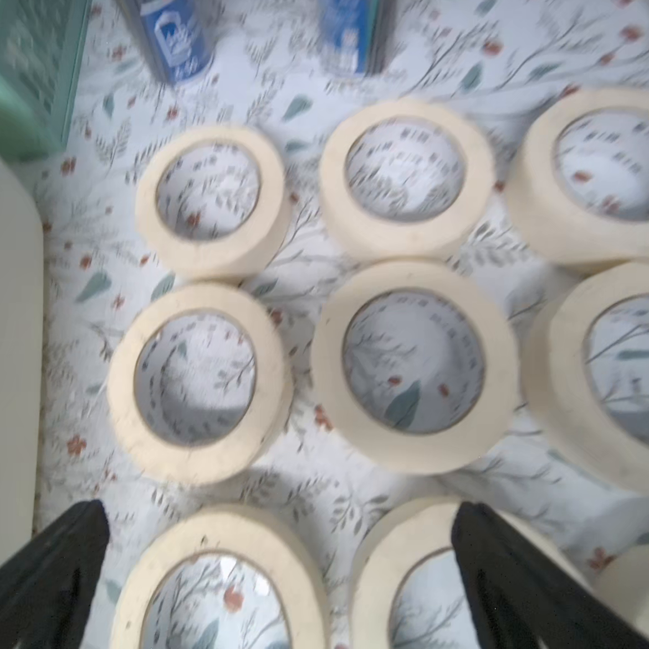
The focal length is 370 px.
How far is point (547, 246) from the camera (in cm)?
25.1
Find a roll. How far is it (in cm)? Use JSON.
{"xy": [412, 347], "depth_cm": 25.7}
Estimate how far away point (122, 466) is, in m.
0.260
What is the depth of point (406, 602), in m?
0.215
